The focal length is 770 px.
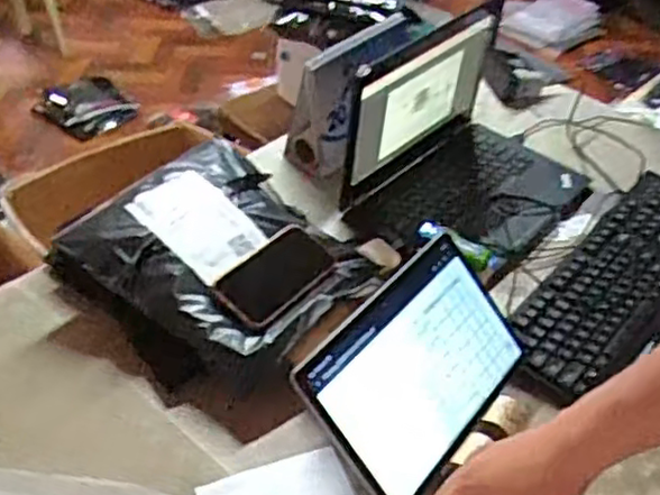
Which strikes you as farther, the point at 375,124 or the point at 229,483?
the point at 375,124

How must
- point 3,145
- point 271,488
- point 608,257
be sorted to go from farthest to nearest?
point 3,145 > point 608,257 > point 271,488

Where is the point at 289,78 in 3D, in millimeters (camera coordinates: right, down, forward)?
(-88, -367, 1669)

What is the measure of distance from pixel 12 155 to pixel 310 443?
2.208 meters

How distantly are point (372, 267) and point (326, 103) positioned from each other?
0.944ft

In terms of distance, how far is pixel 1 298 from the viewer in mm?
923

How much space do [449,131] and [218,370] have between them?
1.961 feet

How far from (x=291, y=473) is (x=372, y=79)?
19.09 inches

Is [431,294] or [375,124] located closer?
[431,294]

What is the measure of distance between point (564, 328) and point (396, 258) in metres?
0.231

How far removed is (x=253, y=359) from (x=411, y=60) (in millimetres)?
449

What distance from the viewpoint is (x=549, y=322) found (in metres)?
0.894

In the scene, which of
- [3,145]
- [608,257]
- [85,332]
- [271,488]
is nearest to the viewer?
[271,488]

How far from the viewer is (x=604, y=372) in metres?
0.847

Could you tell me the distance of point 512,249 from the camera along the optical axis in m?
1.014

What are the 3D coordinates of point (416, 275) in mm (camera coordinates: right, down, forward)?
(89, 29, 784)

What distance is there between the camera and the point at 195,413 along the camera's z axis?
78.7 centimetres

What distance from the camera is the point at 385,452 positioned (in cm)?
81.5

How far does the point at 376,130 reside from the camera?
103.3cm

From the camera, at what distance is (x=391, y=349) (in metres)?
0.801

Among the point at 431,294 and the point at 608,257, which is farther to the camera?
the point at 608,257

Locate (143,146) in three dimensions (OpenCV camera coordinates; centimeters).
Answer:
(-39.9, -21.6, 166.4)

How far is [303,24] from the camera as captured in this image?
4.619 ft
